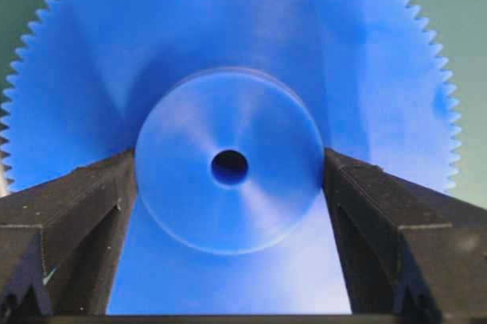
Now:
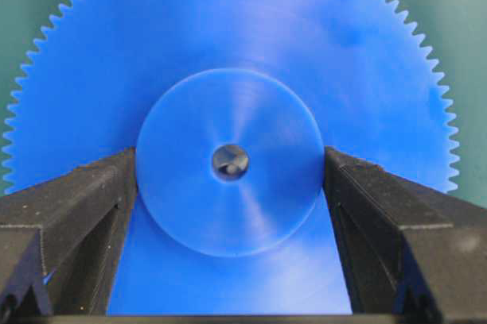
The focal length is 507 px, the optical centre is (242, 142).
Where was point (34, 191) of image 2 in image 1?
on the gripper
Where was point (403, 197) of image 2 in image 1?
on the gripper
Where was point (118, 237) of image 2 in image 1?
on the gripper
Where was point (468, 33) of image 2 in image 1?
out of view
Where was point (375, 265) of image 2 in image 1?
on the gripper
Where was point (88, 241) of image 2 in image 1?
on the gripper
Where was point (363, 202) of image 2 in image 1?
on the gripper
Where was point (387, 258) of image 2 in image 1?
on the gripper
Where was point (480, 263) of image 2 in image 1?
on the gripper
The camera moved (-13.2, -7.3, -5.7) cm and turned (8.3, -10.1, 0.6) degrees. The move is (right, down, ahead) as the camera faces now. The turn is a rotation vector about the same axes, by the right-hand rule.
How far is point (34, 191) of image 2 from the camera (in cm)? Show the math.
Match in image 1: it moves with the camera, so can't triangulate
Depth ≈ 11.9 cm
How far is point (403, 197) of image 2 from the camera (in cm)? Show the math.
Match in image 1: it moves with the camera, so can't triangulate
Depth ≈ 11.2 cm
